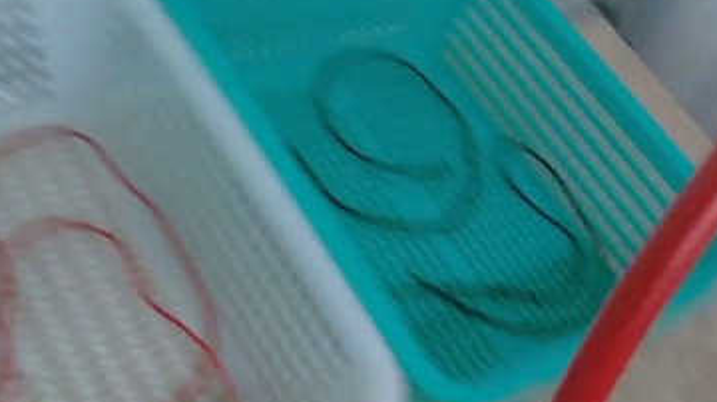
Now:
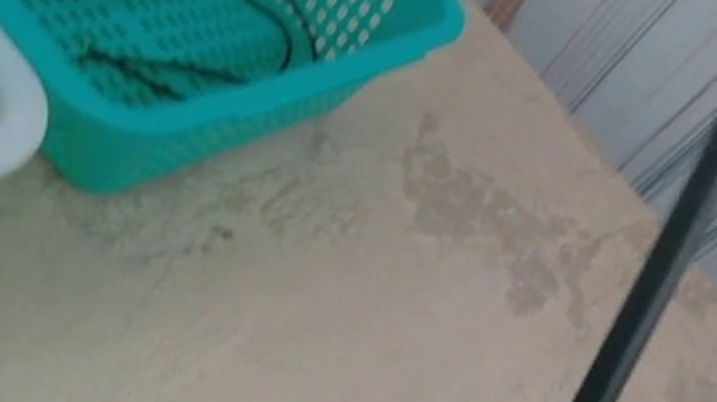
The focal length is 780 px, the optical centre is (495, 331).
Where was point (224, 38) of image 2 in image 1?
[523, 256]
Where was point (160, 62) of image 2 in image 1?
[476, 291]
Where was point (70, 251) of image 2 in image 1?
out of view
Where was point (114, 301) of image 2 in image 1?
out of view
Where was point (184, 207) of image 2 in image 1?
out of view
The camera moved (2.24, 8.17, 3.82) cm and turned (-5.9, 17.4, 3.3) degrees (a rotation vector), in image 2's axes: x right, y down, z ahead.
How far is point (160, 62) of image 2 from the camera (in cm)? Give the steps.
Same point in image 1: (476, 291)
Lens distortion: small
Without the rotation = (476, 291) rotated by (5.9, -17.4, -3.3) degrees = (223, 213)
Disparity in y = 213 - 62 = 151 px
Pixels from centre = 213 - 331 = -118 px
Depth = (focal length * move down - pixels from centre * move ahead) / disparity = (780 * 8.17 - (-118) * 3.82) / 151 = (6372.6 - (-450.76)) / 151 = 6823.36 / 151 = 45.2 cm
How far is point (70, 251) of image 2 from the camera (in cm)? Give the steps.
Same point in image 1: out of view, so can't triangulate
Estimated depth ≈ 38.0 cm
